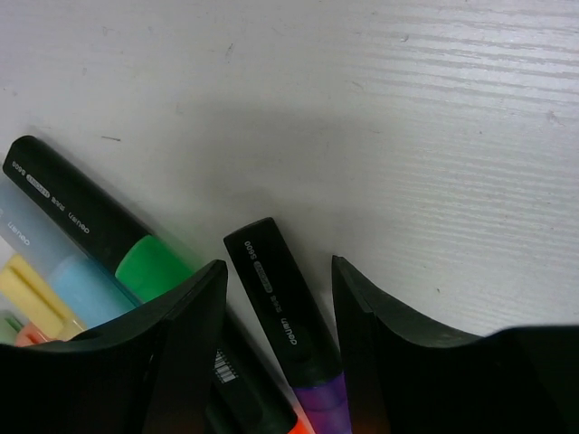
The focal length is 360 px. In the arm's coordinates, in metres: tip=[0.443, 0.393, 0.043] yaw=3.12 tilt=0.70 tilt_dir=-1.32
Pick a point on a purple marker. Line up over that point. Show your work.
Purple marker: at (294, 325)
Spot straight below the gripper: (278, 265)
Offset right in the picture ≈ 0.008 m
Offset up in the picture ≈ -0.024 m
Picture right, in the arm's axes = (cos(yaw), sin(yaw)) = (cos(3.12), sin(3.12)) = (-1.000, 0.022)
Picture up, in the arm's axes = (-sin(yaw), cos(yaw)) = (-0.022, -1.000)
Move = offset right * picture right + offset up * picture up = 0.008 * (-1.000, 0.022) + (-0.024) * (-0.022, -1.000) = (-0.007, 0.024) m
New position = tip + move = (0.443, 0.393) + (-0.007, 0.024) = (0.436, 0.417) m
Length of the move = sqrt((-0.007)^2 + 0.024^2) = 0.025 m
Already lined up (within 0.02 m)? 0.025 >= 0.02, so no
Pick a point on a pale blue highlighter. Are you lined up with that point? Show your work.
Pale blue highlighter: at (93, 294)
Spot straight below the gripper: (278, 265)
Offset right in the picture ≈ -0.087 m
Offset up in the picture ≈ -0.017 m
Picture right, in the arm's axes = (cos(yaw), sin(yaw)) = (cos(3.12), sin(3.12)) = (-1.000, 0.022)
Picture up, in the arm's axes = (-sin(yaw), cos(yaw)) = (-0.022, -1.000)
Move = offset right * picture right + offset up * picture up = -0.087 * (-1.000, 0.022) + (-0.017) * (-0.022, -1.000) = (0.087, 0.015) m
New position = tip + move = (0.443, 0.393) + (0.087, 0.015) = (0.530, 0.408) m
Length of the move = sqrt(0.087^2 + 0.015^2) = 0.088 m
Lined up (within 0.02 m)? 0.088 >= 0.02, so no
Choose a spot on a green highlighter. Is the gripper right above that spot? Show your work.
Green highlighter: at (111, 235)
Spot straight below the gripper: (278, 265)
Offset right in the picture ≈ -0.072 m
Offset up in the picture ≈ 0.012 m
Picture right, in the arm's axes = (cos(yaw), sin(yaw)) = (cos(3.12), sin(3.12)) = (-1.000, 0.022)
Picture up, in the arm's axes = (-sin(yaw), cos(yaw)) = (-0.022, -1.000)
Move = offset right * picture right + offset up * picture up = -0.072 * (-1.000, 0.022) + 0.012 * (-0.022, -1.000) = (0.072, -0.014) m
New position = tip + move = (0.443, 0.393) + (0.072, -0.014) = (0.515, 0.379) m
Length of the move = sqrt(0.072^2 + (-0.014)^2) = 0.073 m
Lined up (within 0.02 m)? 0.073 >= 0.02, so no
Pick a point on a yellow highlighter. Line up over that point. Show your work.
Yellow highlighter: at (23, 287)
Spot straight below the gripper: (278, 265)
Offset right in the picture ≈ -0.127 m
Offset up in the picture ≈ -0.017 m
Picture right, in the arm's axes = (cos(yaw), sin(yaw)) = (cos(3.12), sin(3.12)) = (-1.000, 0.022)
Picture up, in the arm's axes = (-sin(yaw), cos(yaw)) = (-0.022, -1.000)
Move = offset right * picture right + offset up * picture up = -0.127 * (-1.000, 0.022) + (-0.017) * (-0.022, -1.000) = (0.127, 0.014) m
New position = tip + move = (0.443, 0.393) + (0.127, 0.014) = (0.570, 0.407) m
Length of the move = sqrt(0.127^2 + 0.014^2) = 0.128 m
Already lined up (within 0.02 m)? 0.128 >= 0.02, so no
